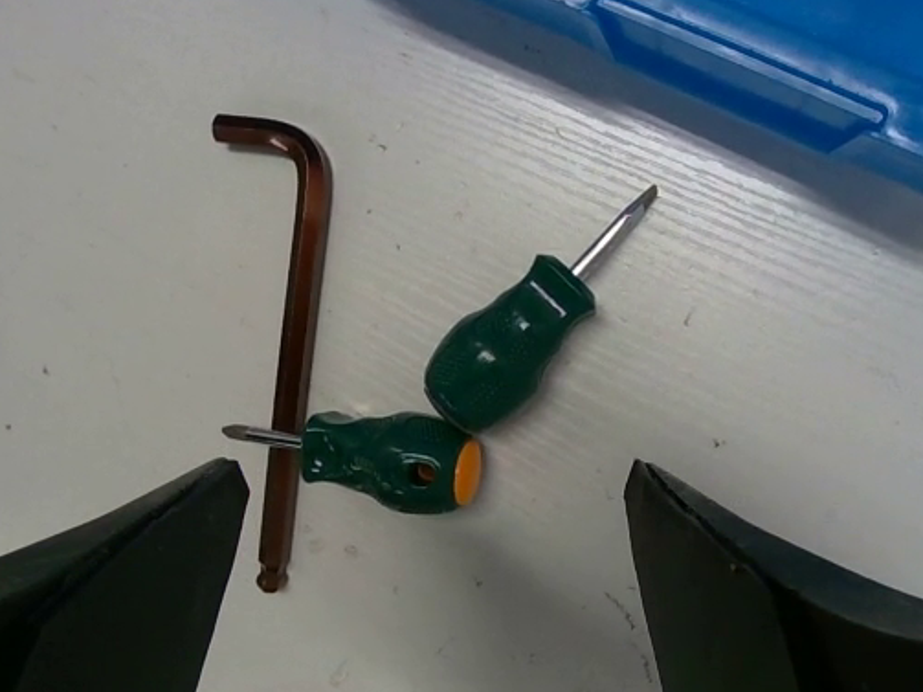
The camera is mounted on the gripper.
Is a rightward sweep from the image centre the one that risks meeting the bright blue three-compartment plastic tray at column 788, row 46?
Yes.
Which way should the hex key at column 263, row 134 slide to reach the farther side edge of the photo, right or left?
Right.
